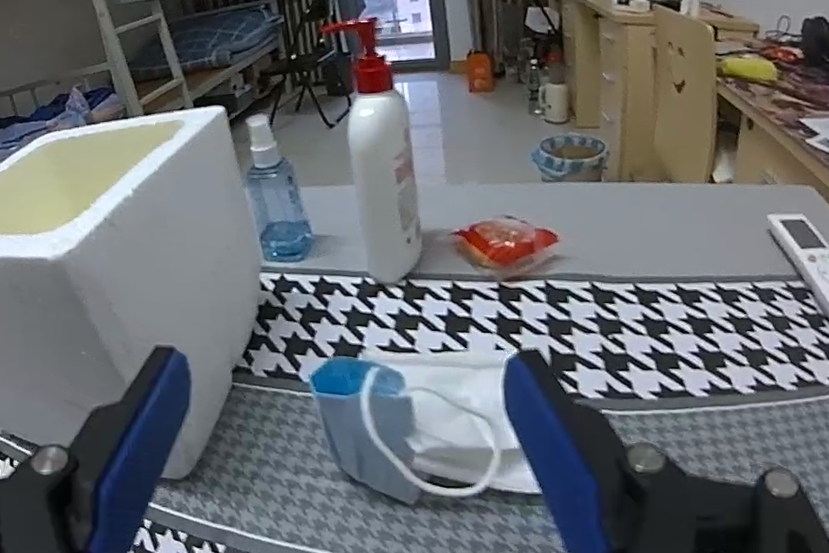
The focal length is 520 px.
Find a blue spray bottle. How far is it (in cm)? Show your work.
Position in the image: (277, 191)
Edges: (257, 116), (292, 262)
Size in pixels = sqrt((292 - 257)^2 + (262 - 116)^2) = 150 px
True size: about 13.2 cm
Distance = focal length * true size / size in pixels = 520 * 13.2 / 150 = 45.8 cm
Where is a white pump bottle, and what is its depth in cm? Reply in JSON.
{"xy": [384, 174], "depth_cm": 36.1}
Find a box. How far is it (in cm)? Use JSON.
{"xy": [90, 268], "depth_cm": 19.7}
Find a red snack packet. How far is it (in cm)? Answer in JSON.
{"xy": [505, 238], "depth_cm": 39.2}
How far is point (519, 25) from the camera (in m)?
3.04
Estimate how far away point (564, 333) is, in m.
0.33
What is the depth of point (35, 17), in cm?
249.1
